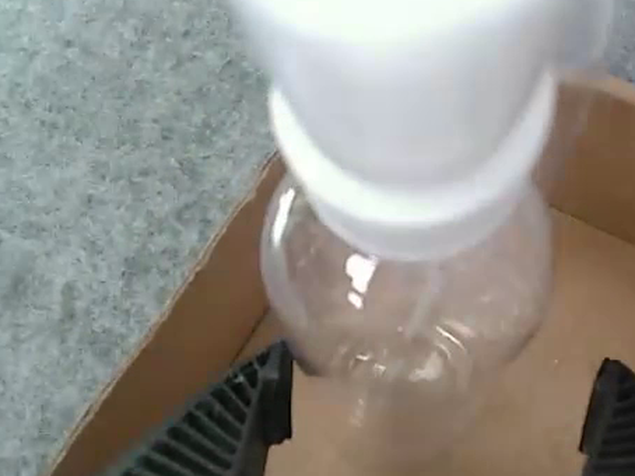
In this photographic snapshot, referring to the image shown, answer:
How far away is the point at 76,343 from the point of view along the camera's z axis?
0.590 feet

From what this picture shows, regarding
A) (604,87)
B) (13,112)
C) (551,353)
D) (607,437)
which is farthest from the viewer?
(13,112)

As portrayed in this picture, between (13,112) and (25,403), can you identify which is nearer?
(25,403)

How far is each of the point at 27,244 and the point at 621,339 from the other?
0.173 m

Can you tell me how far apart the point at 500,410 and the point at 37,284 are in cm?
13.5

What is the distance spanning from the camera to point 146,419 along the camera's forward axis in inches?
5.38

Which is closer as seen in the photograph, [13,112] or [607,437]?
[607,437]

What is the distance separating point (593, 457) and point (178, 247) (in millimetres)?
129

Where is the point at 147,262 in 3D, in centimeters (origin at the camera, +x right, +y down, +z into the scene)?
(-5.0, 0.7, 18.9)

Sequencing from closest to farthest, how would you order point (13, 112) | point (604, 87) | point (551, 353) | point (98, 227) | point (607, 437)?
1. point (607, 437)
2. point (604, 87)
3. point (551, 353)
4. point (98, 227)
5. point (13, 112)

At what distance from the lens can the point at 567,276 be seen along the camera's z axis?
0.173 meters

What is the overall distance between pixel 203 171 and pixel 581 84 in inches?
4.50

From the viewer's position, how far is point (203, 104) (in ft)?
0.700

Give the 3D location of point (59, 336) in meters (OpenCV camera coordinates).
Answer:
(-0.072, 0.028, 0.181)

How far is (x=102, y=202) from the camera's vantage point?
0.200m

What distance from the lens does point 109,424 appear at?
0.406ft

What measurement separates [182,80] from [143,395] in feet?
0.403

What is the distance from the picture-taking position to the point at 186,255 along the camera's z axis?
189 mm

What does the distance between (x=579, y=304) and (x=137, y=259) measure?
127mm

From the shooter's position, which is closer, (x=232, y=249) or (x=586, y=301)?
(x=232, y=249)

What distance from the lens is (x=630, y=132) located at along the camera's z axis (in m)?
0.143

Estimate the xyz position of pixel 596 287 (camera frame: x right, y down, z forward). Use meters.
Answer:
(0.077, 0.014, 0.171)

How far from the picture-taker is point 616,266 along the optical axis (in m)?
0.173
